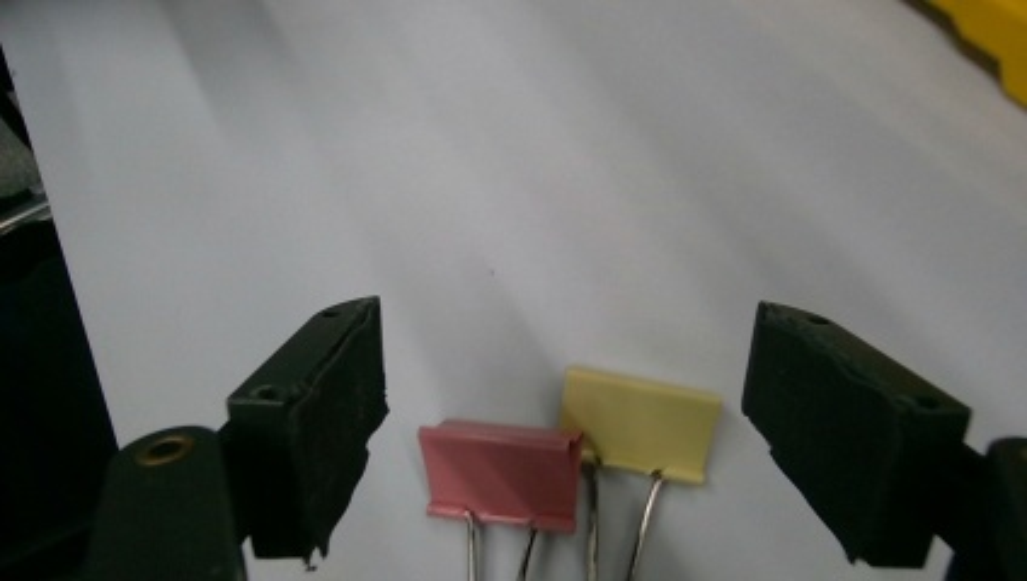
Operator: how far is the yellow clip at (647, 420) from the pink binder clip at (505, 468) in real life
Robot: 4.1 centimetres.
Operator: Give me a length estimate for the yellow clip at (647, 420).
Robot: 4.1 centimetres.
